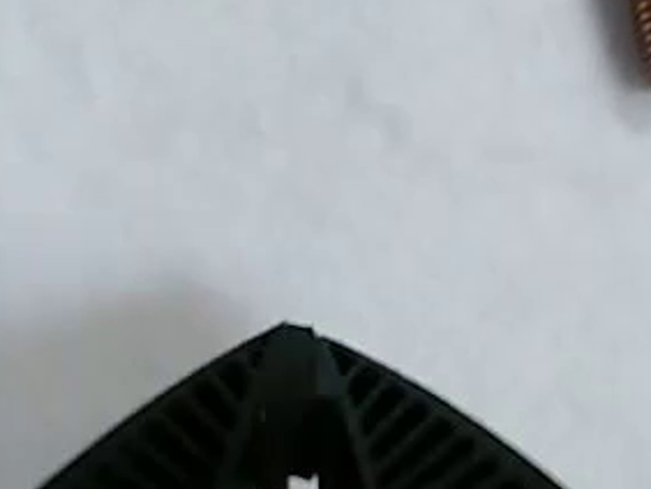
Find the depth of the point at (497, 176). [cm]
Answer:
14.7
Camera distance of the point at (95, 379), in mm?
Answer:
148
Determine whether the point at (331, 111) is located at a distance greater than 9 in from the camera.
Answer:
no
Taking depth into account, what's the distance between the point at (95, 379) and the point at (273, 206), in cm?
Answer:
3.5
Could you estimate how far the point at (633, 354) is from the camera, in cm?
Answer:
14.3
